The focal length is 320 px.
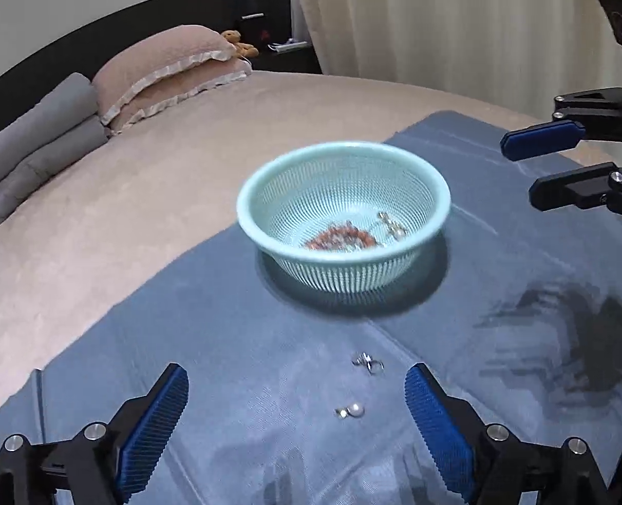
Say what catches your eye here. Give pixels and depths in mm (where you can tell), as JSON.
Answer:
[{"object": "pearl", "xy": [351, 410], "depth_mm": 217}, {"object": "bed", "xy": [142, 196], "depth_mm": 532}, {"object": "pale green mesh basket", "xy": [425, 216]}, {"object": "blue cloth", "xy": [245, 319], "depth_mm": 292}, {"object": "reddish bead bracelet", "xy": [337, 239]}]

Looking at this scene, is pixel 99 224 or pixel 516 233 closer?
pixel 516 233

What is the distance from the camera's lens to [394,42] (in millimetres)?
1221

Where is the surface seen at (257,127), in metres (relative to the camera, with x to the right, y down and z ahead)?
(-0.119, -0.286, 0.675)

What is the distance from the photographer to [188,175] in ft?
1.811

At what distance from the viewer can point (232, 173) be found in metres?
0.518

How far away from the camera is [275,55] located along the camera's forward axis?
1481mm

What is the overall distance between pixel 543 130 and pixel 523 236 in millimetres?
240

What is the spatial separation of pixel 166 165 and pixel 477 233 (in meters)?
0.602

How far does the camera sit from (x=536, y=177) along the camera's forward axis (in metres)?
0.410

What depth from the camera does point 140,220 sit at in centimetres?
46.3

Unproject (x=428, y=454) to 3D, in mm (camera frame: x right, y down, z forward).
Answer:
(87, 142, 182)

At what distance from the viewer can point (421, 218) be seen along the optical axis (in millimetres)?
332

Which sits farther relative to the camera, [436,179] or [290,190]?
[290,190]

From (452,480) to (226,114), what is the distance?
0.910m

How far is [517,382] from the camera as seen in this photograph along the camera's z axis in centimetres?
20.6

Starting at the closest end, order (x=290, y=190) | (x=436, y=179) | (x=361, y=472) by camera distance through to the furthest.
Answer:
(x=361, y=472)
(x=436, y=179)
(x=290, y=190)

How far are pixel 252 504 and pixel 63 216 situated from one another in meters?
0.729
